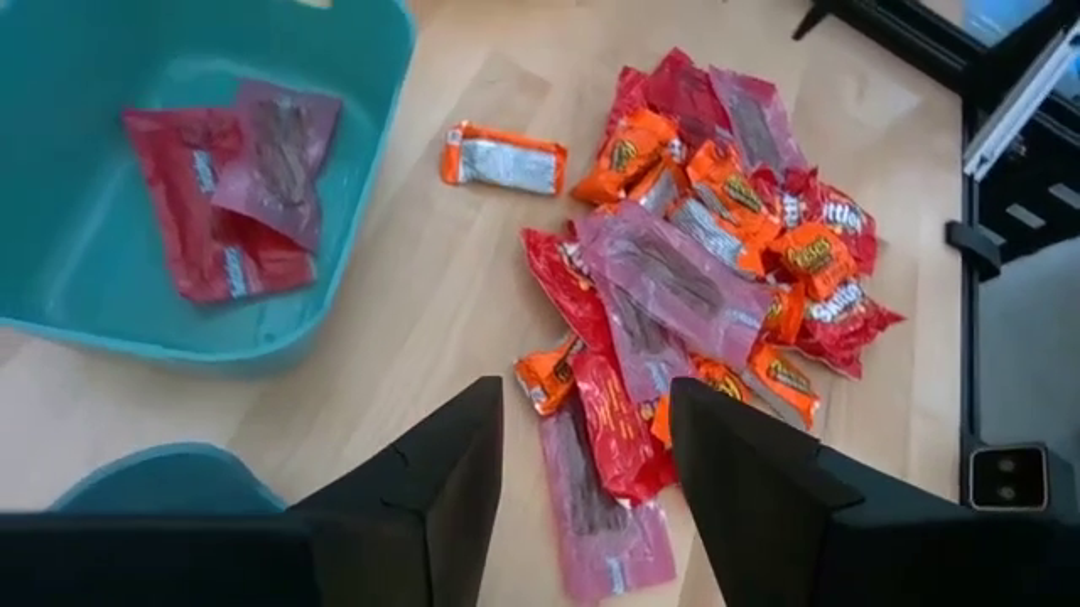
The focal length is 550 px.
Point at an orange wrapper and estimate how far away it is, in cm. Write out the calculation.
Location: (503, 159)
Opposite edges: (444, 151), (563, 164)
Apparent size = sqrt((563 - 444)**2 + (164 - 151)**2) = 120 px
Actual size ~ 7.4 cm
Depth = focal length * actual size / apparent size = 550 * 7.4 / 120 = 33.9 cm
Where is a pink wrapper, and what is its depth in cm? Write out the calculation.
Location: (711, 306)
Opposite edges: (579, 219), (755, 335)
Apparent size = sqrt((755 - 579)**2 + (335 - 219)**2) = 211 px
Actual size ~ 12.4 cm
Depth = focal length * actual size / apparent size = 550 * 12.4 / 211 = 32.3 cm
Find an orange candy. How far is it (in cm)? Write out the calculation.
Location: (815, 258)
Opposite edges: (793, 231), (838, 284)
Apparent size = sqrt((838 - 793)**2 + (284 - 231)**2) = 70 px
Actual size ~ 4.6 cm
Depth = focal length * actual size / apparent size = 550 * 4.6 / 70 = 36.1 cm
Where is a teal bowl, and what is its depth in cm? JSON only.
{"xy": [103, 56], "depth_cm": 25.3}
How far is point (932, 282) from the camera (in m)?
0.440
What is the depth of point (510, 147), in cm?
33.3
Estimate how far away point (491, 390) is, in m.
0.099
